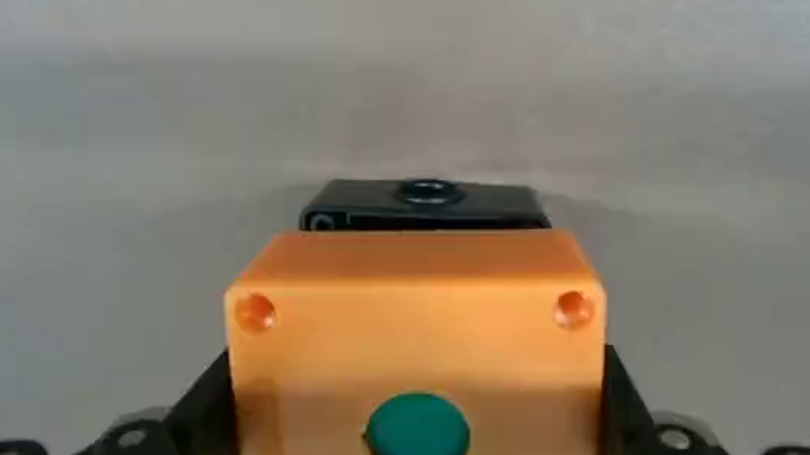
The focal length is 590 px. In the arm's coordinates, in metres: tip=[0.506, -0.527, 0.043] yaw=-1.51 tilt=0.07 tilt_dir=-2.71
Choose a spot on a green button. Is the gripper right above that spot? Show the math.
Green button: pixel (417, 435)
Where the gripper would land: (425, 356)
Error right in the image ≈ 0.000 m
Error up in the image ≈ 0.002 m
Image right, in the arm's axes = (cos(yaw), sin(yaw)) = (cos(-1.51), sin(-1.51)) = (0.061, -0.998)
Image up, in the arm's axes = (-sin(yaw), cos(yaw)) = (0.998, 0.061)
Move = error right · image right + error up · image up = 0.000 · (0.061, -0.998) + 0.002 · (0.998, 0.061) = (0.002, 0.000) m
Goal = tip + move = (0.506, -0.527) + (0.002, 0.000) = (0.508, -0.527) m
Distance to move = √(0.002² + 0.000²) = 0.002 m
Lined up (within 0.02 m)? 0.002 < 0.02, so yes
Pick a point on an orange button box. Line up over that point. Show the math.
Orange button box: pixel (417, 324)
Where the gripper would land: (425, 356)
Error right in the image ≈ 0.001 m
Error up in the image ≈ 0.026 m
Image right, in the arm's axes = (cos(yaw), sin(yaw)) = (cos(-1.51), sin(-1.51)) = (0.061, -0.998)
Image up, in the arm's axes = (-sin(yaw), cos(yaw)) = (0.998, 0.061)
Move = error right · image right + error up · image up = 0.001 · (0.061, -0.998) + 0.026 · (0.998, 0.061) = (0.026, 0.001) m
Goal = tip + move = (0.506, -0.527) + (0.026, 0.001) = (0.532, -0.526) m
Distance to move = √(0.026² + 0.001²) = 0.026 m
Lined up to begin with (within 0.02 m)? 0.026 ≥ 0.02, so no
